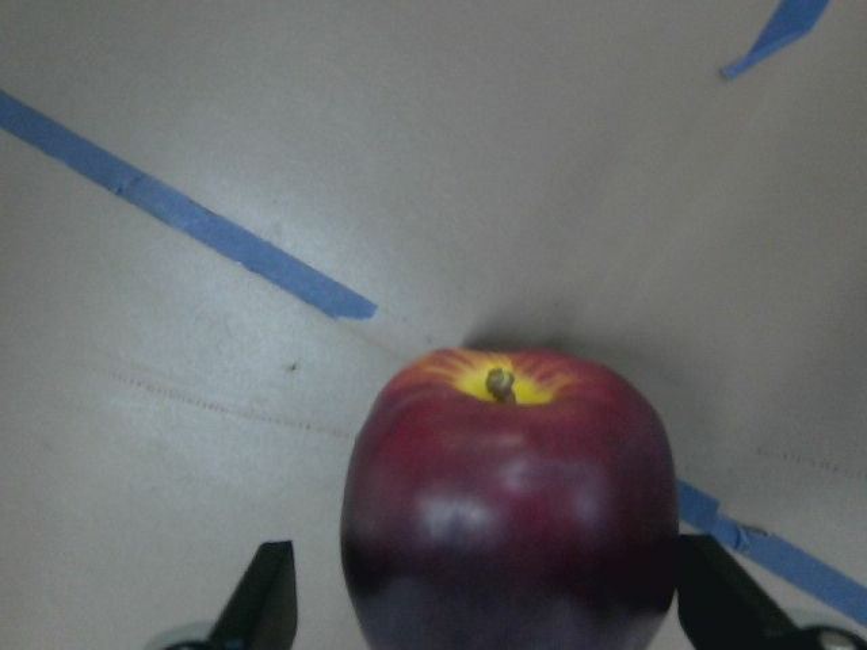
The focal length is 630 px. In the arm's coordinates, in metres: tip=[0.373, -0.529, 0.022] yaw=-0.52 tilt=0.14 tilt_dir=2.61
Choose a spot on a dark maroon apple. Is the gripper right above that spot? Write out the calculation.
Dark maroon apple: pixel (510, 522)
Where the gripper would land: (482, 551)
Offset right in the picture ≈ 0.008 m
Offset up in the picture ≈ 0.026 m
Picture right, in the arm's axes = (cos(yaw), sin(yaw)) = (cos(-0.52), sin(-0.52)) = (0.868, -0.497)
Picture up, in the arm's axes = (-sin(yaw), cos(yaw)) = (0.497, 0.868)
Move = offset right × picture right + offset up × picture up = 0.008 × (0.868, -0.497) + 0.026 × (0.497, 0.868) = (0.020, 0.019) m
New position = tip + move = (0.373, -0.529) + (0.020, 0.019) = (0.393, -0.510) m
Length of the move = √(0.020² + 0.019²) = 0.028 m
Lined up (within 0.02 m)? 0.028 ≥ 0.02, so no
